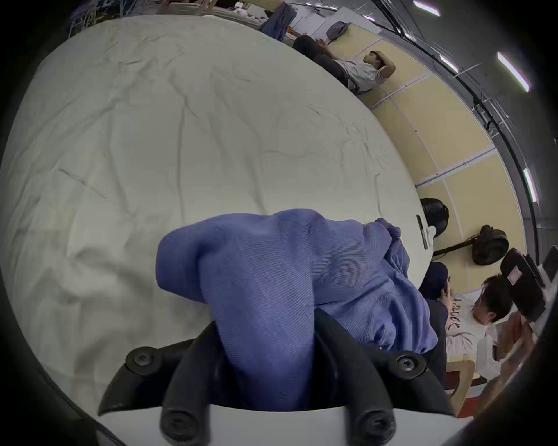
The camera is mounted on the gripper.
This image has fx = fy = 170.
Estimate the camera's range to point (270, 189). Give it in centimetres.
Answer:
14.4cm
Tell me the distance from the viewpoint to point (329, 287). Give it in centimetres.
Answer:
8.9cm
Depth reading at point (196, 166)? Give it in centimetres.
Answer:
11.1cm
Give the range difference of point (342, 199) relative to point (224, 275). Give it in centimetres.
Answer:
15.0cm
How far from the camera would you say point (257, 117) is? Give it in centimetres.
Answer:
16.6cm
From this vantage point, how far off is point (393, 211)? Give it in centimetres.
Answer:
33.6cm
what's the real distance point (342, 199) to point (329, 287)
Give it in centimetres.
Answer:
14.6cm
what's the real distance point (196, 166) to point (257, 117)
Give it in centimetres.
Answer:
10.4cm
